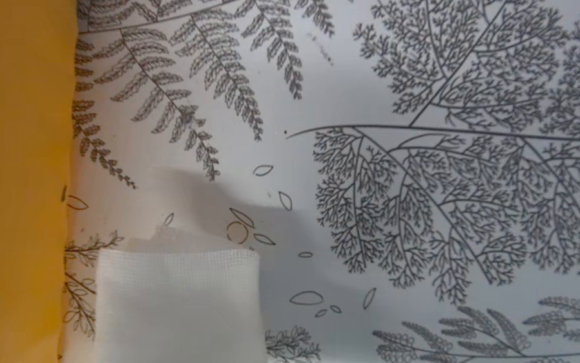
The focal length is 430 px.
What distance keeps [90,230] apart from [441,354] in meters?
0.13

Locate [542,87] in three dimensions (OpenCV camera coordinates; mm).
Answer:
(79, -26, 149)

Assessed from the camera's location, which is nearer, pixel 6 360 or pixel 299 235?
pixel 6 360

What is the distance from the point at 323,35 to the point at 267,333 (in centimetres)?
9.5

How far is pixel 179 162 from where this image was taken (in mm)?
150

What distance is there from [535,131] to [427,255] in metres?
0.05

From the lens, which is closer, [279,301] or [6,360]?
[6,360]

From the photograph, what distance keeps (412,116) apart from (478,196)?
33 millimetres

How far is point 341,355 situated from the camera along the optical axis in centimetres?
14.6

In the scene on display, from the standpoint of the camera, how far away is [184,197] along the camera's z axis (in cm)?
14.9

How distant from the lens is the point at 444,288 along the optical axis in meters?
0.15

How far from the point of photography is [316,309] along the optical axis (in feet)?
0.48

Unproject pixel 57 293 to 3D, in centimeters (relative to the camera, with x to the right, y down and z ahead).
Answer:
(-7.8, 3.5, 13.7)

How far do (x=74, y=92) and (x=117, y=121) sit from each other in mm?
18

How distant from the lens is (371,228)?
148mm

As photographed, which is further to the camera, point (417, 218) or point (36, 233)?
point (417, 218)

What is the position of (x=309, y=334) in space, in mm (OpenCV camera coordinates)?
(7, 50, 146)

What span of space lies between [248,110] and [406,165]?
0.181 ft

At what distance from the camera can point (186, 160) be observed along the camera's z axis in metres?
0.15

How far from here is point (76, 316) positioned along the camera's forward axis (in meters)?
0.15

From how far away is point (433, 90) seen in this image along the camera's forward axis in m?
0.15
